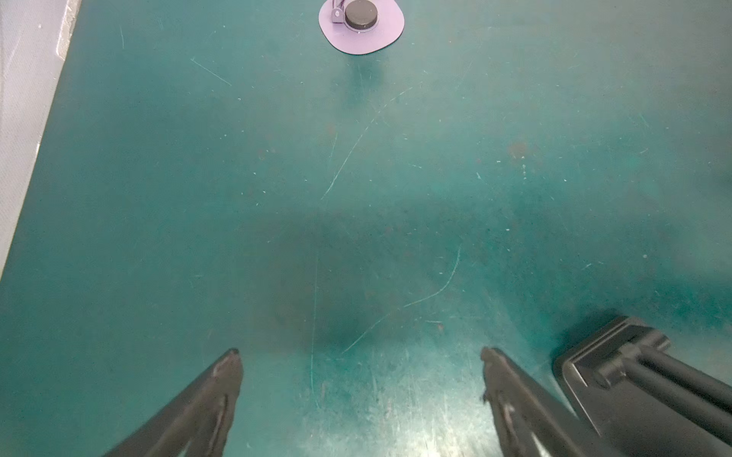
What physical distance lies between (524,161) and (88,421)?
35.2 cm

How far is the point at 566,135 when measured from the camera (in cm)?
21.9

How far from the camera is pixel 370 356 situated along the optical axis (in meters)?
0.17

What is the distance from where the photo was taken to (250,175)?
0.690 feet

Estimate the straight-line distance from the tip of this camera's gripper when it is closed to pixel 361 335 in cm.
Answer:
8.3

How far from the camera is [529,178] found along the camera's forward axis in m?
0.21

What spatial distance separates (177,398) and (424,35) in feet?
1.00

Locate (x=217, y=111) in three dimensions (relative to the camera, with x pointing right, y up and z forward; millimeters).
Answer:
(-129, 93, 229)

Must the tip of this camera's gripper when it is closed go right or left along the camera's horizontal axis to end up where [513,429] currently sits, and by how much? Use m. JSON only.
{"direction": "right", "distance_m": 0.049}

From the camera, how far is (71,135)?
22.3 centimetres

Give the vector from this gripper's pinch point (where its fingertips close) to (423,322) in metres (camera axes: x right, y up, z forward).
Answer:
(0.043, -0.014, 0.082)

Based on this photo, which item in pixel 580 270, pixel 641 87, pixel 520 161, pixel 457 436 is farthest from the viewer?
pixel 641 87

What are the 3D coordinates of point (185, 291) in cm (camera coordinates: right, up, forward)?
(-12.7, -4.6, 18.4)

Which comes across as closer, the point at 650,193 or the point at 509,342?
the point at 509,342

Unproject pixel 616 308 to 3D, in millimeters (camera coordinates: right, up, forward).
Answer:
(178, -56, 178)

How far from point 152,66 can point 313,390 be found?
30.6 centimetres

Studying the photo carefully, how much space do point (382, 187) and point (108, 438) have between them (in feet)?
0.77

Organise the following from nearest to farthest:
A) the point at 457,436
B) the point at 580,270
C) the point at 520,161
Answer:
1. the point at 457,436
2. the point at 580,270
3. the point at 520,161

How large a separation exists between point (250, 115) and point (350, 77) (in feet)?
0.32

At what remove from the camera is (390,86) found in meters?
0.24

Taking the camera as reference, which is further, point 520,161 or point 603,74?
point 603,74

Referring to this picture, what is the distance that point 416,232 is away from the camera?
19.5cm

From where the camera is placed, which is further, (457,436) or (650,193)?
(650,193)

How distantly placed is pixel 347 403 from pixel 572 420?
134 millimetres

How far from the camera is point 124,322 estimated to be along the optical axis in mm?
178

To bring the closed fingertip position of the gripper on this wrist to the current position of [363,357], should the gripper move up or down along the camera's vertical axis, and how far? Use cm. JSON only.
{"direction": "down", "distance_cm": 3.3}

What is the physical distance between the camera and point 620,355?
0.16 meters
